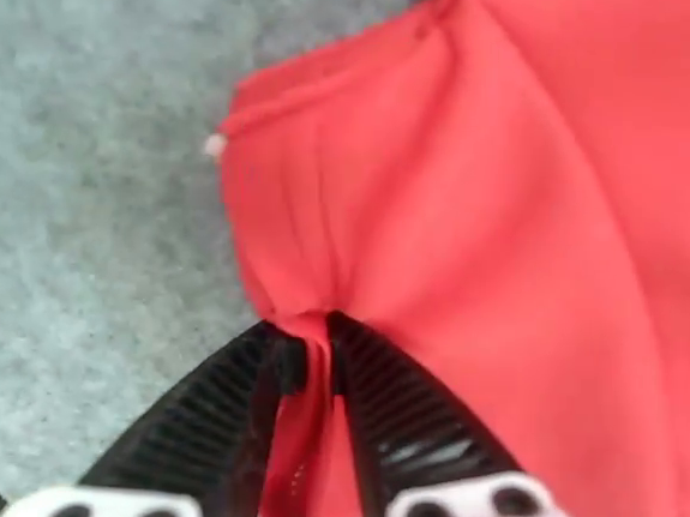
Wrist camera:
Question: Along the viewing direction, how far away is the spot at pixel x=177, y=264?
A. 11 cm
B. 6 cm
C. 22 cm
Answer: A

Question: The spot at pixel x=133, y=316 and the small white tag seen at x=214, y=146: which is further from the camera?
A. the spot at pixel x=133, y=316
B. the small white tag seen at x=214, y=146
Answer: A

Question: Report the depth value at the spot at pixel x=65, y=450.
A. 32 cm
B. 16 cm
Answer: B

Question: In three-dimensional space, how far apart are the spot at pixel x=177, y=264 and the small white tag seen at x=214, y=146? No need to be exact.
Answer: 3 cm.

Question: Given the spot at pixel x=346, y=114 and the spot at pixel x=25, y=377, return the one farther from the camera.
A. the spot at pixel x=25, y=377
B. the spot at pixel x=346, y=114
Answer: A

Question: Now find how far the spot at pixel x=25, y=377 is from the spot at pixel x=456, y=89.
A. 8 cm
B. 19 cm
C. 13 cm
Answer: C

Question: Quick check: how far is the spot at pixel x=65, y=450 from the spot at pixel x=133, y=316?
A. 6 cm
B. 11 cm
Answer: A

